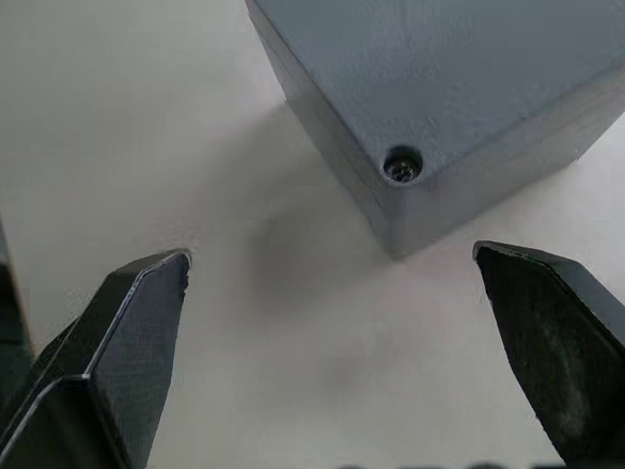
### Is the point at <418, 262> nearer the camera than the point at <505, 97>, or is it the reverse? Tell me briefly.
the point at <505, 97>

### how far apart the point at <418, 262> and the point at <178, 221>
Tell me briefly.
Around 79 mm, point to point.

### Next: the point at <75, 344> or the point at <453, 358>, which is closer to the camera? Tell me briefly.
Looks like the point at <75, 344>.

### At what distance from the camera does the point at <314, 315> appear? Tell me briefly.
122 mm or so.

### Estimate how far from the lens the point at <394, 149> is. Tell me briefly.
I'd estimate 77 mm.

